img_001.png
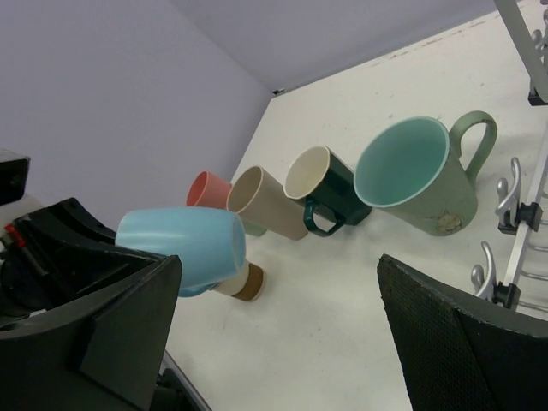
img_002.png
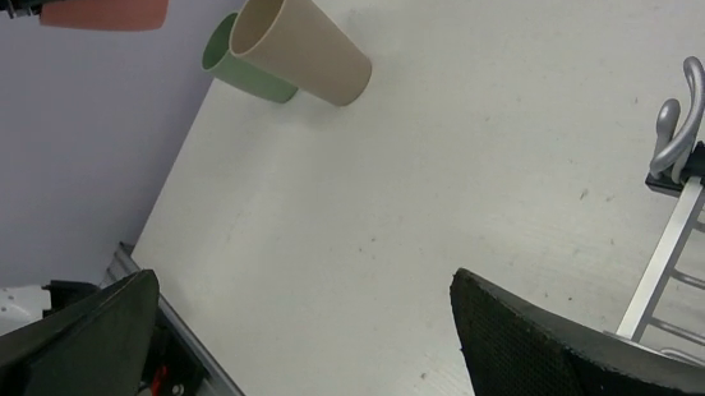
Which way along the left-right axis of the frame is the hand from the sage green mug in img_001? left
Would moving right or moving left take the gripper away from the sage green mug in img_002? right
